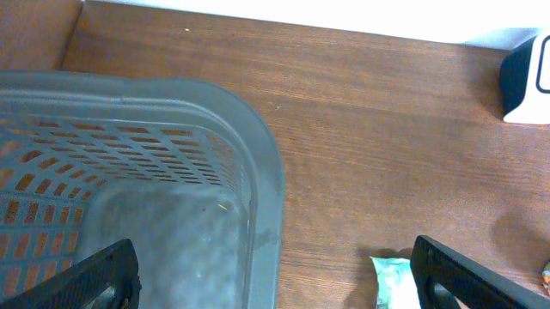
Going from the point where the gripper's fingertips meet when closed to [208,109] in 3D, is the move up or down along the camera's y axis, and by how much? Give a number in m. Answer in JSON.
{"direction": "up", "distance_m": 0.063}

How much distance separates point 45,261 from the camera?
342 millimetres

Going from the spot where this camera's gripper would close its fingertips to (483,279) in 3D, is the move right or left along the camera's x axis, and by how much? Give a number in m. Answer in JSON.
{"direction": "right", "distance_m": 0.050}

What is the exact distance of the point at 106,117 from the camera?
0.649 feet

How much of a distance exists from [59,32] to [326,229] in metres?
0.570

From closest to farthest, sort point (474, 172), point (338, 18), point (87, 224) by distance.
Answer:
point (87, 224)
point (474, 172)
point (338, 18)

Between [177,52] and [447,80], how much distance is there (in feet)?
1.600

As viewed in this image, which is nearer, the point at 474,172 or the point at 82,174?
the point at 82,174

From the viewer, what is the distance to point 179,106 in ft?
0.596

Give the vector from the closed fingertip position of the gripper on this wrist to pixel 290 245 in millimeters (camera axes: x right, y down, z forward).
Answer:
(22, 104, 327)

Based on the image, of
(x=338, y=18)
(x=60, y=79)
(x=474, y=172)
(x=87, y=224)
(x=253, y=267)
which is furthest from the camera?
(x=338, y=18)

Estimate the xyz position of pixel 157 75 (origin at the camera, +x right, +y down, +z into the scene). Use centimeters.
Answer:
(-21.1, -14.3, 49.4)

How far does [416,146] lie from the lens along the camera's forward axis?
0.463 metres

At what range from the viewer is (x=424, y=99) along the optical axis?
1.587 feet

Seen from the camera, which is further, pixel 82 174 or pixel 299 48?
pixel 299 48

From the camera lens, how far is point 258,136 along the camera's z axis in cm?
17.2

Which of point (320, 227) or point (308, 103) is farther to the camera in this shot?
point (308, 103)

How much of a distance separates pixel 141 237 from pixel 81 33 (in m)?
0.397

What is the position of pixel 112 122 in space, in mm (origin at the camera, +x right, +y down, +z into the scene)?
(-120, -24, 203)

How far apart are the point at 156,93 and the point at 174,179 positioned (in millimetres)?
244

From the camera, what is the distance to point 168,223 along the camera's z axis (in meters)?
0.414

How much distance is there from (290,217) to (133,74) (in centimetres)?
37.2

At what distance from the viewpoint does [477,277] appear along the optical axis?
6.6 centimetres

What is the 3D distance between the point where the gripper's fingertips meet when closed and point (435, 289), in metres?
0.050

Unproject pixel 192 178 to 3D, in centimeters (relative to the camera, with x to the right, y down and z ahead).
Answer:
(-11.7, 3.3, 38.8)

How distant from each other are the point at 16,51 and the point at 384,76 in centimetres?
58.9

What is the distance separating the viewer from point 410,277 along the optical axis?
409 millimetres
